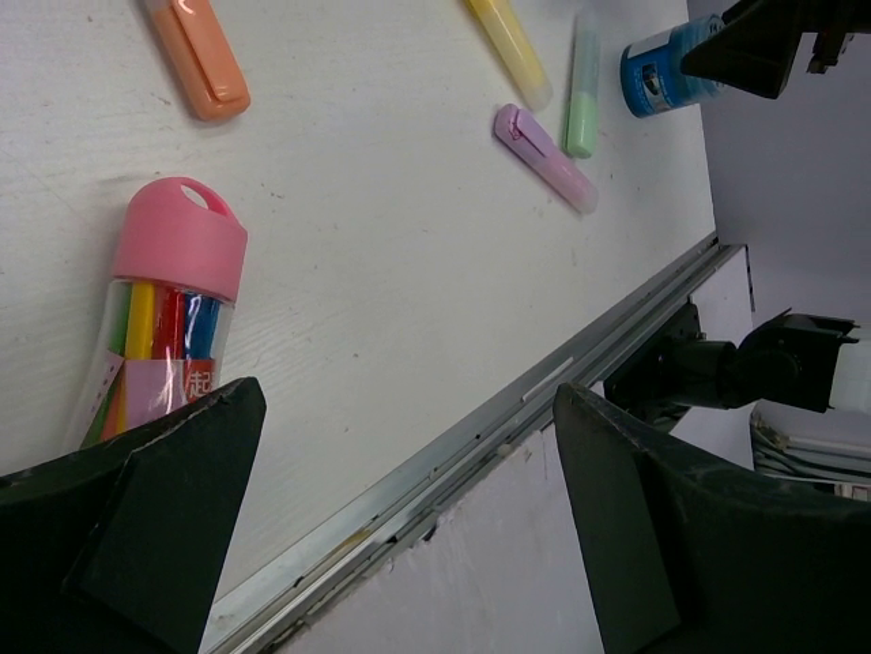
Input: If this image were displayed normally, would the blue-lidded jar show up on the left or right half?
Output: Right
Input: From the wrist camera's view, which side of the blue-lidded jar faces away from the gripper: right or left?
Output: Right
